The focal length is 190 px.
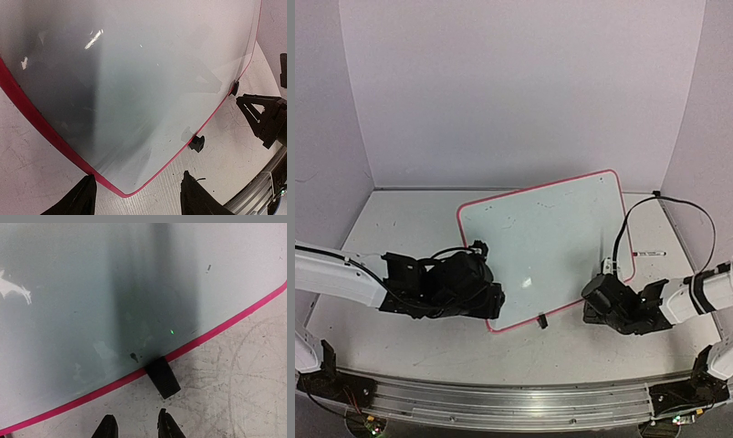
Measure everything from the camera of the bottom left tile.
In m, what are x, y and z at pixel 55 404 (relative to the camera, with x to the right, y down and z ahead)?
(-0.070, 0.060, 0.135)

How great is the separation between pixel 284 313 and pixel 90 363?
17.2 centimetres

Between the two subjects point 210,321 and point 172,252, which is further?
point 210,321

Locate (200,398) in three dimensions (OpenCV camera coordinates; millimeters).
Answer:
(42, 50, 130)

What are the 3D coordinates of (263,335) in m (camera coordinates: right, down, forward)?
(0.100, 0.005, 0.139)

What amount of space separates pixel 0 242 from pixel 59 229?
0.036 m

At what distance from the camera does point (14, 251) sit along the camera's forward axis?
8.6 cm

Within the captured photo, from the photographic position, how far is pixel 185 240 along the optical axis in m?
0.118

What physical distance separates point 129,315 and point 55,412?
0.100m

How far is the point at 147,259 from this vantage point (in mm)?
115

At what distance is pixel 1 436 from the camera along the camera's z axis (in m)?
0.129

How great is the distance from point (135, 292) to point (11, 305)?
8.1 cm

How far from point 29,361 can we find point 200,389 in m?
0.127

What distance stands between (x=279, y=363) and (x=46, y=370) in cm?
18.5

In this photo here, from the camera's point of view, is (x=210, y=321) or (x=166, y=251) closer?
(x=166, y=251)

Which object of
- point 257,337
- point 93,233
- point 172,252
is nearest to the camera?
point 93,233

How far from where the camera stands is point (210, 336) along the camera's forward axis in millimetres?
143

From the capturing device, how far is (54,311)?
10.9 cm

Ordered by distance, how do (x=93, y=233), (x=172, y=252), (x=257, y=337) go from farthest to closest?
(x=257, y=337) > (x=172, y=252) > (x=93, y=233)

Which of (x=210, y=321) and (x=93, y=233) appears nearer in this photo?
(x=93, y=233)

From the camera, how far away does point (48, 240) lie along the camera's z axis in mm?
91

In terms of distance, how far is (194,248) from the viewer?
0.398 ft

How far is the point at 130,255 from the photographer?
112mm
